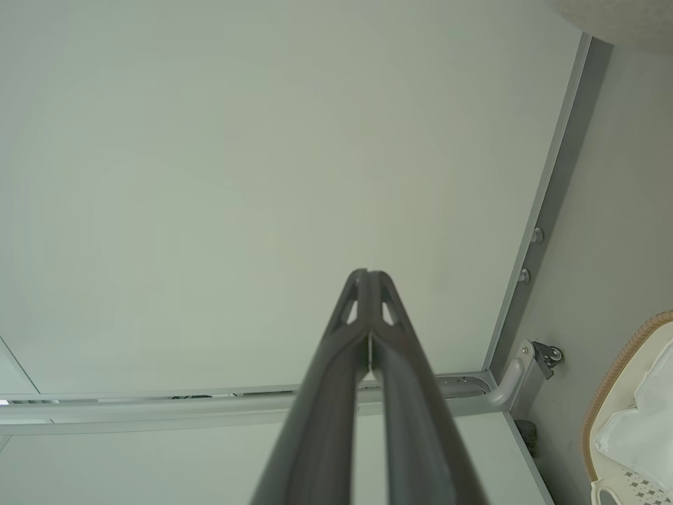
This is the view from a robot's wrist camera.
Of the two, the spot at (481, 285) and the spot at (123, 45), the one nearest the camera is the spot at (123, 45).
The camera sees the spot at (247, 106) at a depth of 58 cm.
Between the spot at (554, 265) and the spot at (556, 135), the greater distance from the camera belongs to the spot at (554, 265).
